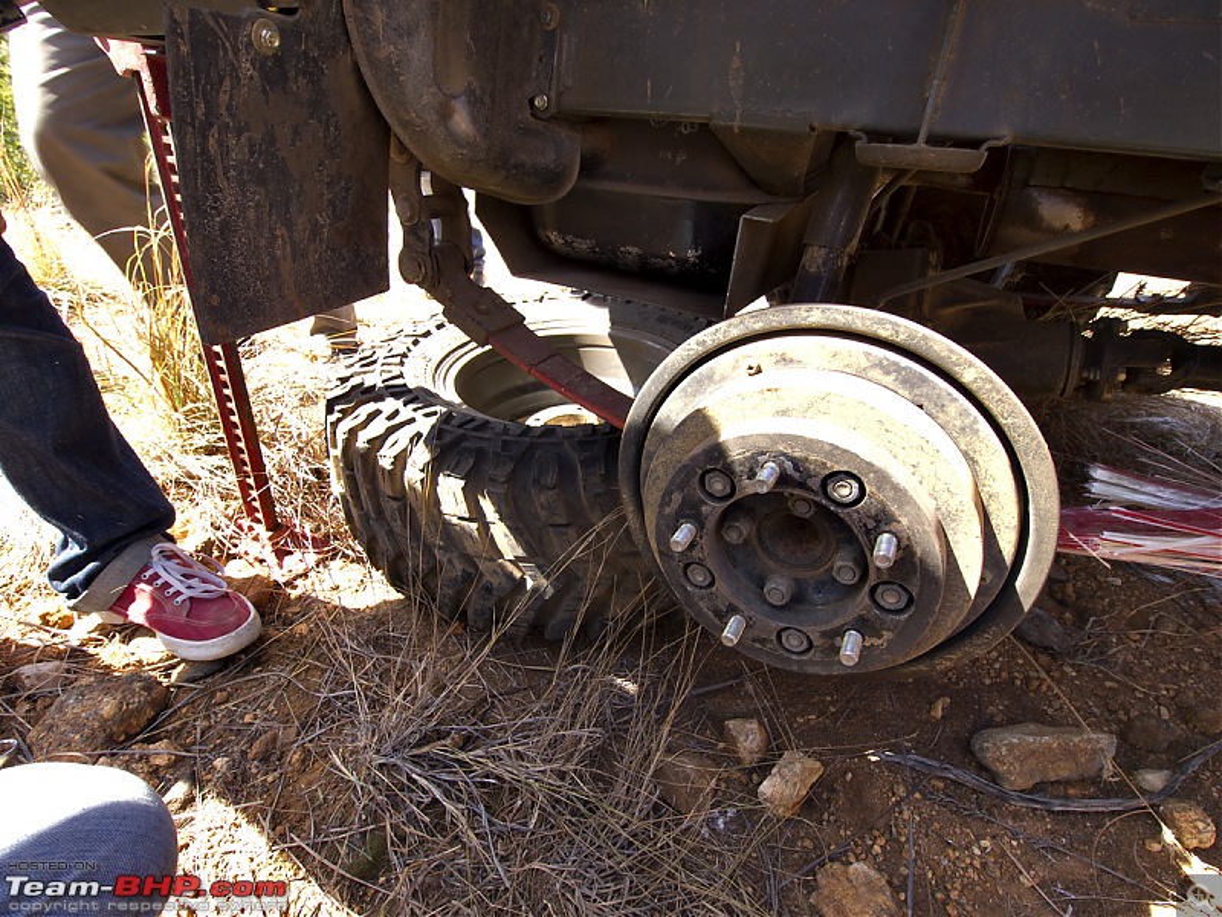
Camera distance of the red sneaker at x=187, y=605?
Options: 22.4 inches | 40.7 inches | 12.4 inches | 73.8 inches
40.7 inches
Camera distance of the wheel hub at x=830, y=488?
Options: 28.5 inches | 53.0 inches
28.5 inches
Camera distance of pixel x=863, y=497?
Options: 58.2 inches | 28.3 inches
28.3 inches
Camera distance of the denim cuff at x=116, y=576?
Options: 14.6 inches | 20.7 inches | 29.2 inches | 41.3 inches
41.3 inches
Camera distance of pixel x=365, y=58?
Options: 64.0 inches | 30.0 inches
30.0 inches
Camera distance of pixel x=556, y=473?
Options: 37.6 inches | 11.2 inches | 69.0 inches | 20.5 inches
37.6 inches
